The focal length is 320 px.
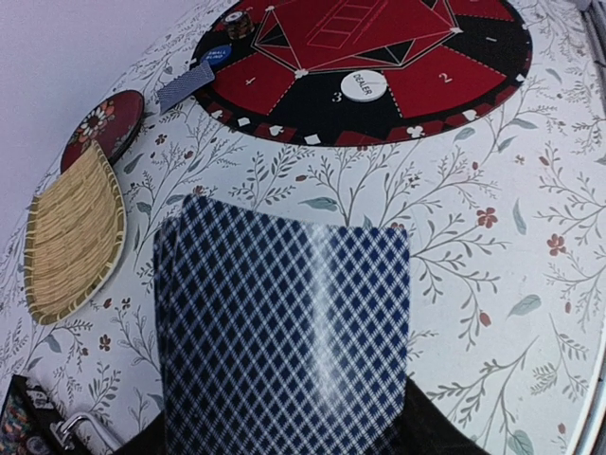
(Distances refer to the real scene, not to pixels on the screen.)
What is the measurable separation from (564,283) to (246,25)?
0.477 metres

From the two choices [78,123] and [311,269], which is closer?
[311,269]

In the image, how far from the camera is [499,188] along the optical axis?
0.740 ft

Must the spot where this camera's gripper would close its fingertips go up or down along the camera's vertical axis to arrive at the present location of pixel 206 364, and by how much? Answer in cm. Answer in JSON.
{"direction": "up", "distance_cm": 2.1}

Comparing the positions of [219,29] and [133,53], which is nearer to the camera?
[219,29]

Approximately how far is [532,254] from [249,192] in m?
0.239

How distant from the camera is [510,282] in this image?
194mm

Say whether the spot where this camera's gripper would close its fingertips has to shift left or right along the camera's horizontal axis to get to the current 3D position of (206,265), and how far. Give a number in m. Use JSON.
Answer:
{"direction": "left", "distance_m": 0.020}

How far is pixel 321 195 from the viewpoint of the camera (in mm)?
262

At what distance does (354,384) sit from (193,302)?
42mm

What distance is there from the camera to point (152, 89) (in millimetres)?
413

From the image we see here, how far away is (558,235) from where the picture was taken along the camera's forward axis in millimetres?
196

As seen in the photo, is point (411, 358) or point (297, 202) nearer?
point (411, 358)

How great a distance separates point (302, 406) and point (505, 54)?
0.399 metres

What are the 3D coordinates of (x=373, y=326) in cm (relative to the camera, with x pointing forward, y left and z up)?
(7.5, -1.8, -2.5)

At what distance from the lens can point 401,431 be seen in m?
0.068

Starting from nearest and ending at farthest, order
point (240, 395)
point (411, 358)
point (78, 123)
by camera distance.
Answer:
point (240, 395) → point (411, 358) → point (78, 123)

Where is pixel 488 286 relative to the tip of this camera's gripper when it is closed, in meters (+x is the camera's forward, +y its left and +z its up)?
(0.104, -0.131, 0.007)

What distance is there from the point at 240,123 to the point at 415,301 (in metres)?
0.240

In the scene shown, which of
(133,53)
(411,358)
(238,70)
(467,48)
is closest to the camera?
(411,358)

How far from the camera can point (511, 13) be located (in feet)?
1.042

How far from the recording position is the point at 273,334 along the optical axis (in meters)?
0.068

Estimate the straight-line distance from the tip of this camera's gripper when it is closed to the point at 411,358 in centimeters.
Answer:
12.8

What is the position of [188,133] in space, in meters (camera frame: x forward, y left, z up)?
(0.341, 0.126, 0.102)

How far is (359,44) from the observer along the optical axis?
0.340 meters

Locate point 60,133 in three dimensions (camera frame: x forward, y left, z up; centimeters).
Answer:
(41.3, 39.3, 14.7)

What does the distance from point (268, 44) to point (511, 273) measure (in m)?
0.384
